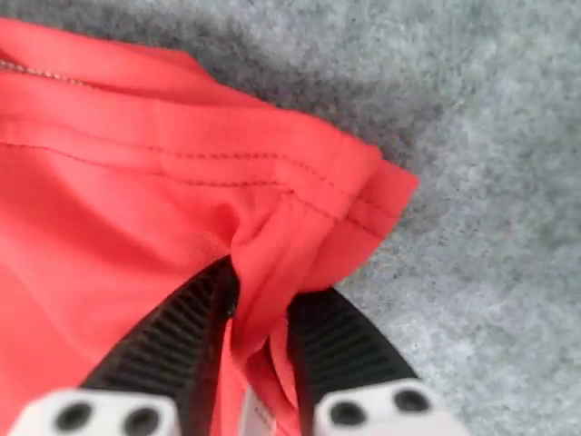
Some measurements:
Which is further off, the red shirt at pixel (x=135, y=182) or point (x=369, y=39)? red shirt at pixel (x=135, y=182)
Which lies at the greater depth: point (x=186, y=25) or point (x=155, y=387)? point (x=186, y=25)
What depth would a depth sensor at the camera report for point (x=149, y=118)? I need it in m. 0.111
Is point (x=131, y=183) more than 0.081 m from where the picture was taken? yes
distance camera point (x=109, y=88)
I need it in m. 0.112
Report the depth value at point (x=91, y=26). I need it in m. 0.111
